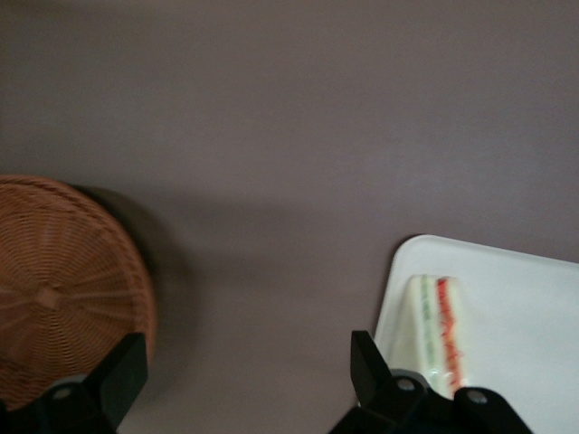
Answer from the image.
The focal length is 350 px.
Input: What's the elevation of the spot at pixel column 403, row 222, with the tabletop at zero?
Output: roughly 0.0 cm
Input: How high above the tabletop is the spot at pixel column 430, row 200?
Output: roughly 0.0 cm
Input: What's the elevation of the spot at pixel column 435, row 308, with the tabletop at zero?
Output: roughly 2.2 cm
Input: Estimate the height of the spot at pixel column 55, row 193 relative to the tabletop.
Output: roughly 5.5 cm
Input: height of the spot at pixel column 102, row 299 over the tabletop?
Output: roughly 1.5 cm
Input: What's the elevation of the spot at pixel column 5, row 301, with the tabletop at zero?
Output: roughly 1.6 cm
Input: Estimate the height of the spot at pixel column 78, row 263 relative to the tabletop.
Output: roughly 1.6 cm
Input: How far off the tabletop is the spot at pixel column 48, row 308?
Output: roughly 1.6 cm
